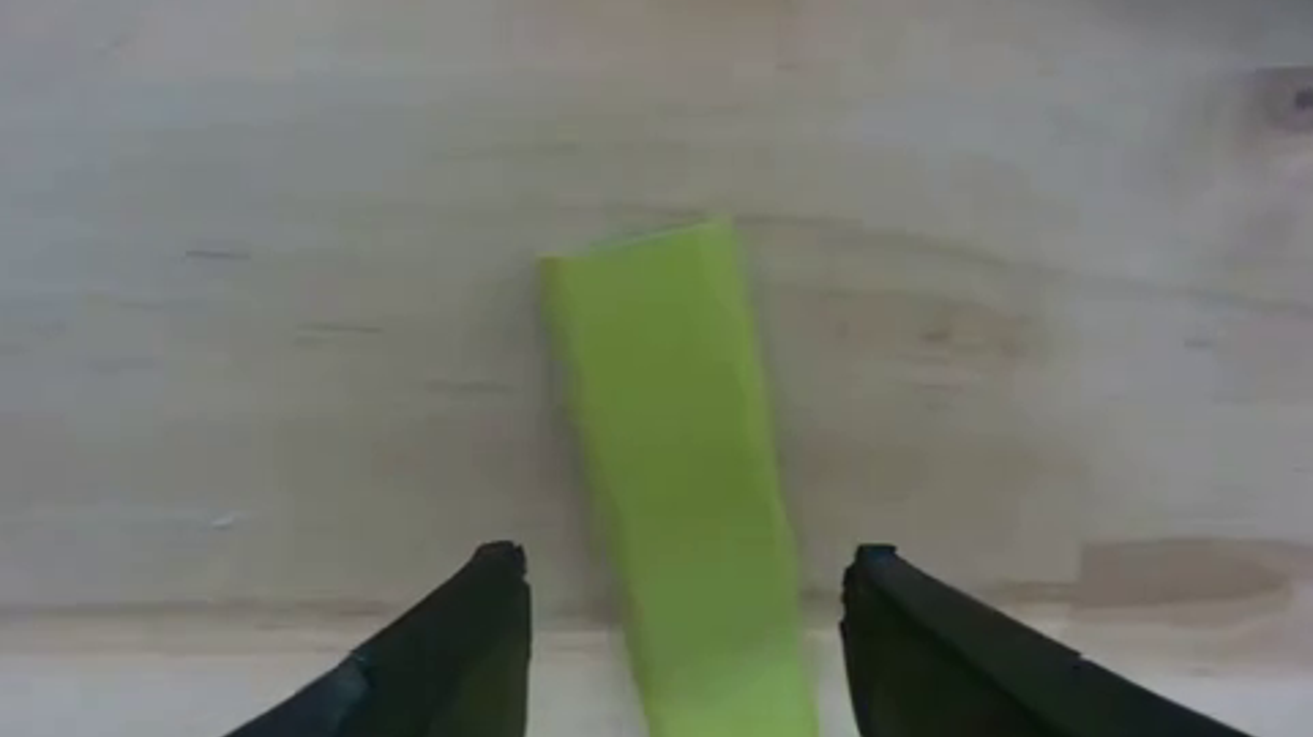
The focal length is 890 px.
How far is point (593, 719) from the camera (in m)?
0.14
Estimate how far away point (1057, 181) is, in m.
0.12
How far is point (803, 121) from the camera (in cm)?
11.4
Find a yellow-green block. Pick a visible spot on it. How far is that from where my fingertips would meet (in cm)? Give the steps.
Where the fingertips would meet: pixel (690, 583), depth ~ 11.0 cm
Yellow-green block: pixel (645, 296), depth ~ 10.8 cm
Ahead = object depth - fingertip depth = 10.8 - 11.0 = -0.2 cm
Right of the fingertips ~ -0.6 cm
Down from the fingertips ~ -3.5 cm
Straight-line distance = sqrt(ahead**2 + right**2 + down**2) = sqrt((-0.2)**2 + (-0.6)**2 + (-3.5)**2) = 3.6 cm
